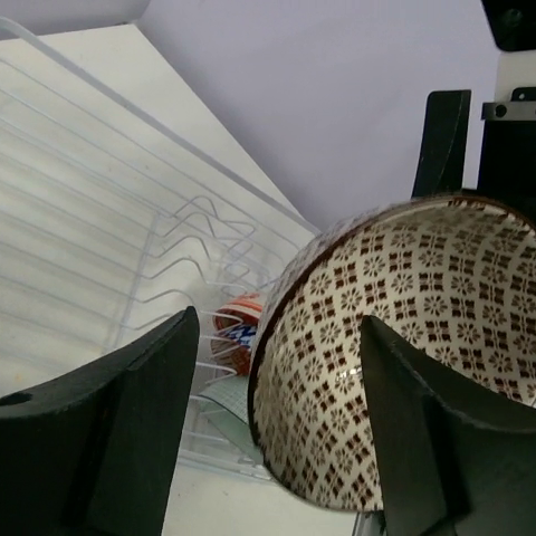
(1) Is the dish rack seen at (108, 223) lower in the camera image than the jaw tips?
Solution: no
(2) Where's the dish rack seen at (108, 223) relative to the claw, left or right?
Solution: left
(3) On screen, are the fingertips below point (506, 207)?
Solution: yes
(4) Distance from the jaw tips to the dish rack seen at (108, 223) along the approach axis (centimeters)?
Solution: 26.4 cm
